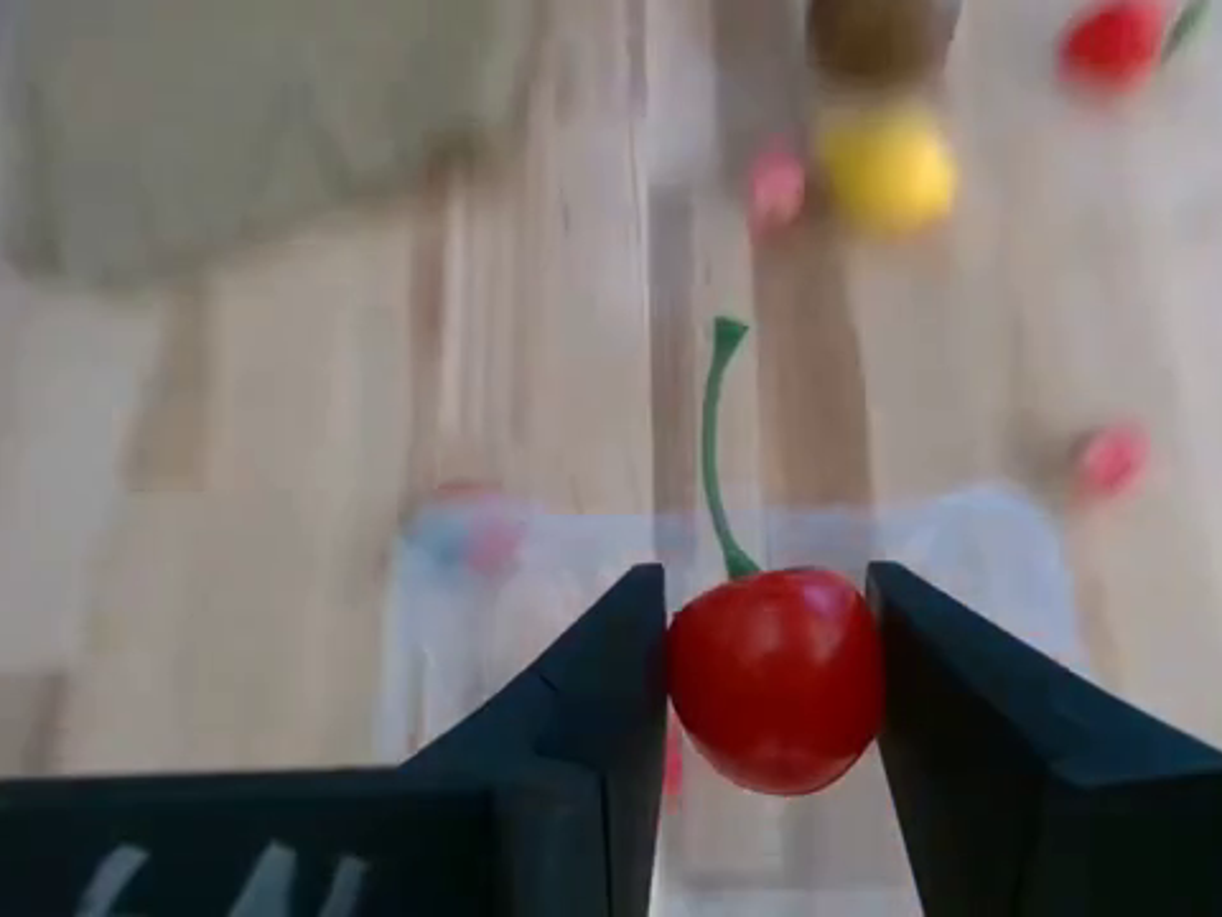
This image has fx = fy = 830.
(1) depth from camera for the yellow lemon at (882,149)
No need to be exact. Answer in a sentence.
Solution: The camera's distance to the yellow lemon at (882,149) comes out to 327 mm.
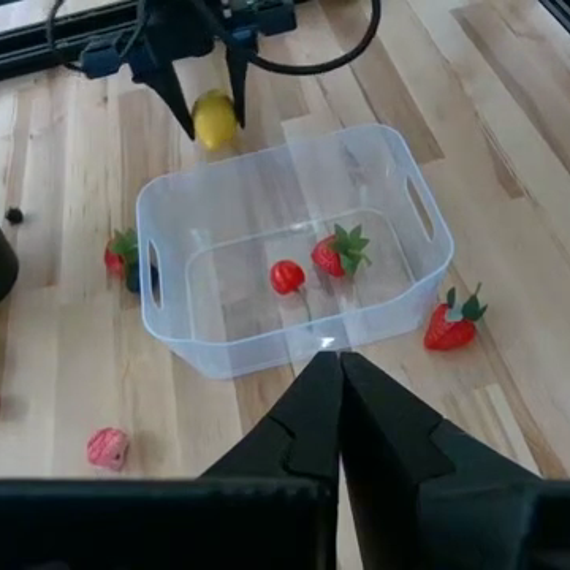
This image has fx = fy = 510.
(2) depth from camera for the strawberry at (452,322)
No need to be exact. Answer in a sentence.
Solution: The camera's distance to the strawberry at (452,322) comes out to 348 mm.
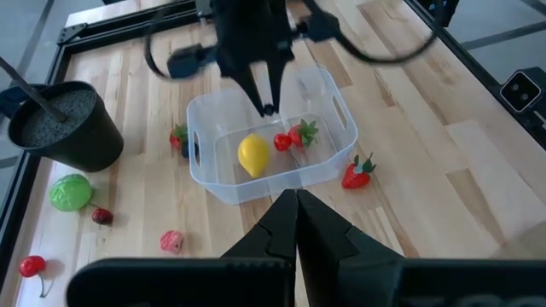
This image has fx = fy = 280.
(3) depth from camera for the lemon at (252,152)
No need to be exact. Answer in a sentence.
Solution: The camera's distance to the lemon at (252,152) comes out to 356 mm.
